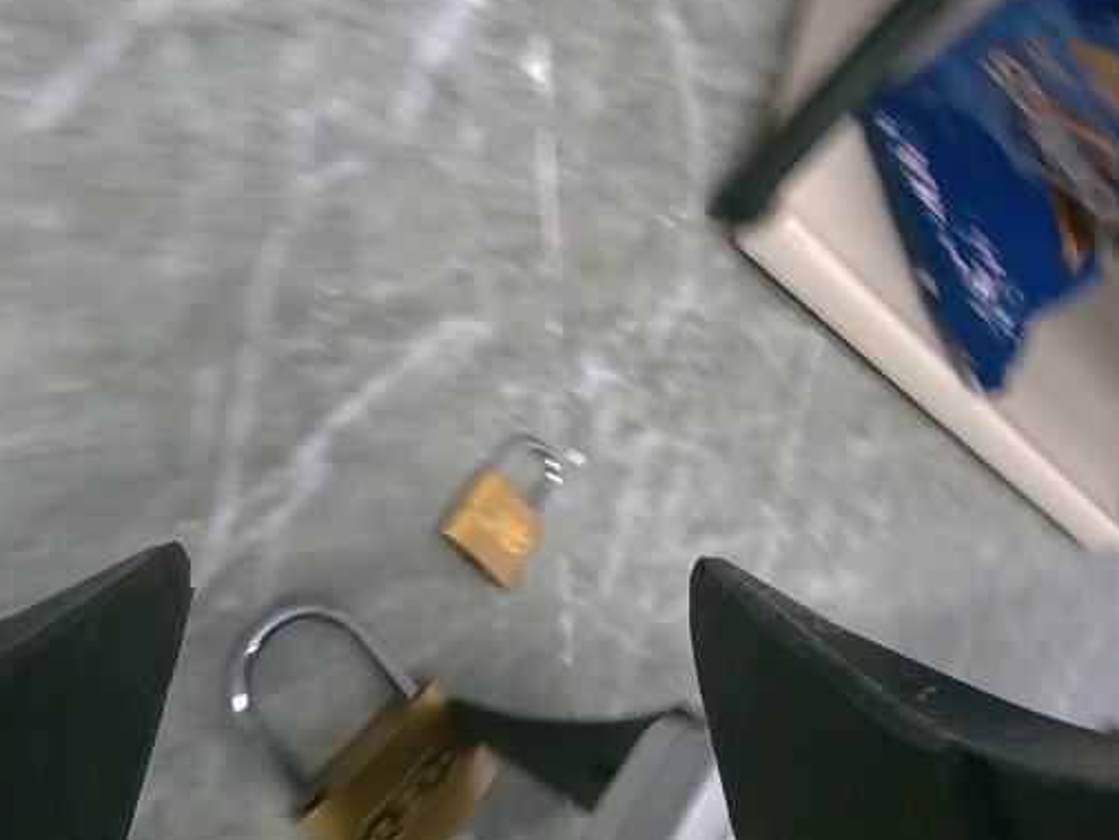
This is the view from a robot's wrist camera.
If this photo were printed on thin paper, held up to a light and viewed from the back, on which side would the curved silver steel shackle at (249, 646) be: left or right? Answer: right
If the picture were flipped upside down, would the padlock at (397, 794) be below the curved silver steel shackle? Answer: no
